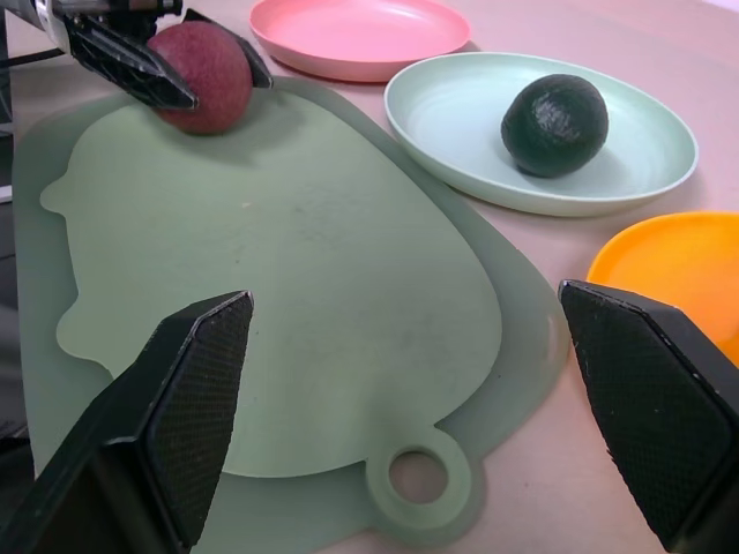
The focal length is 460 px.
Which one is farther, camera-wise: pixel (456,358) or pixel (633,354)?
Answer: Pixel (456,358).
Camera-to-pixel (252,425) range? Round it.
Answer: 16 cm.
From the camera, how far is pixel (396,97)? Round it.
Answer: 30 cm.
